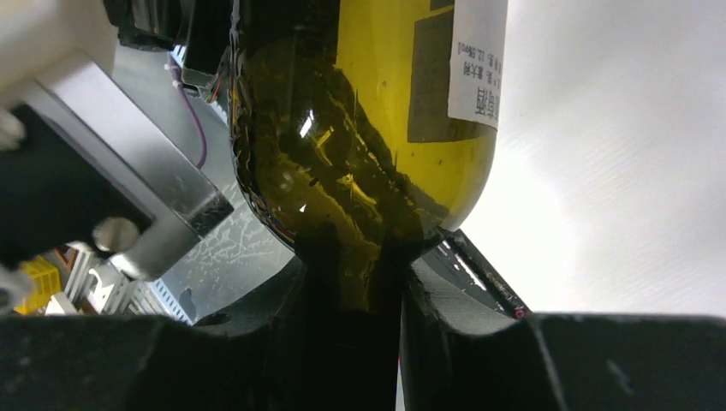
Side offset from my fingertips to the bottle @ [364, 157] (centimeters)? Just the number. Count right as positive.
+0.2

